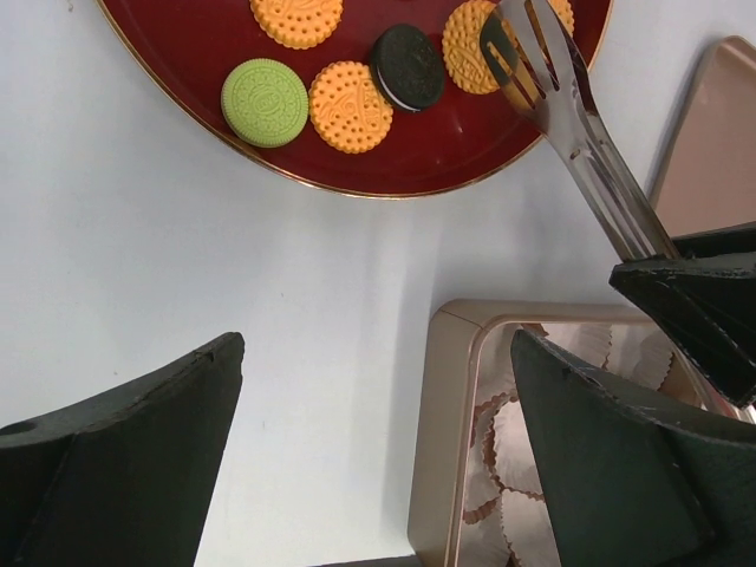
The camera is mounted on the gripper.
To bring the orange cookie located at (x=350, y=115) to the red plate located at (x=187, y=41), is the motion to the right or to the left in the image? left
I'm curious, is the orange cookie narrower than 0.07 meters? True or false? true
